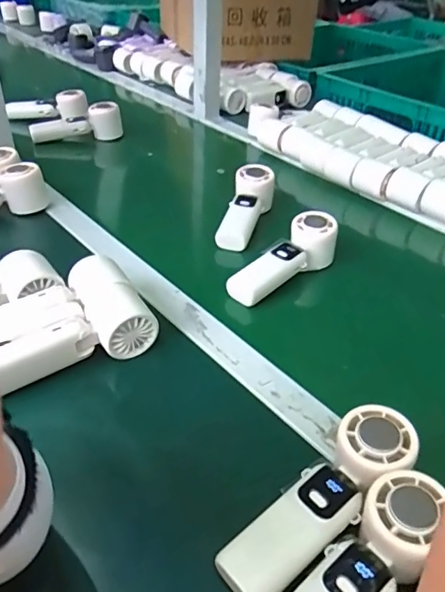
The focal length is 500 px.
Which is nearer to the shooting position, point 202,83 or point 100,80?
point 202,83

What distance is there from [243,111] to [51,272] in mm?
745

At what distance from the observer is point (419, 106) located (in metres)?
1.09

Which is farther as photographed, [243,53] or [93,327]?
[243,53]

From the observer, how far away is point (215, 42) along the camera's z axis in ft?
3.40

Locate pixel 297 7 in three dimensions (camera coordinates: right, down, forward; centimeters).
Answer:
(17.9, -68.8, 121.2)

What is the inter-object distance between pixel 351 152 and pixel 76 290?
1.783 ft

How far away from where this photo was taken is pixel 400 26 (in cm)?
207.3

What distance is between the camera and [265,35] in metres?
1.24

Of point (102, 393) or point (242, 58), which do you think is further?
point (242, 58)

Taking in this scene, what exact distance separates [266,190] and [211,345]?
30.6 centimetres

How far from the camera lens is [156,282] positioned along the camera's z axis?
0.60 metres

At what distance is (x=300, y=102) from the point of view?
1.19 m

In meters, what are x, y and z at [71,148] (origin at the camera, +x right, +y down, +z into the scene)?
(-0.290, -0.283, 0.977)

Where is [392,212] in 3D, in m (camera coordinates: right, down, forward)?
(0.271, -0.132, 0.791)

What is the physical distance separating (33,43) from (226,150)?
893 millimetres

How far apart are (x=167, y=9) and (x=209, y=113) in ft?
1.67

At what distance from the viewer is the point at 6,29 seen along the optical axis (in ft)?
5.69

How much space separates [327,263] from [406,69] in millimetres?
1175

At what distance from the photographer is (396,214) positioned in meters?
0.79

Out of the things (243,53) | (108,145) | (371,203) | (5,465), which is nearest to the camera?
(5,465)

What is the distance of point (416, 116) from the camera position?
1096 mm

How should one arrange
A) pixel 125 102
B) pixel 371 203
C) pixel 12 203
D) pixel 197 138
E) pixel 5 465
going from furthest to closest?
pixel 125 102
pixel 197 138
pixel 371 203
pixel 12 203
pixel 5 465
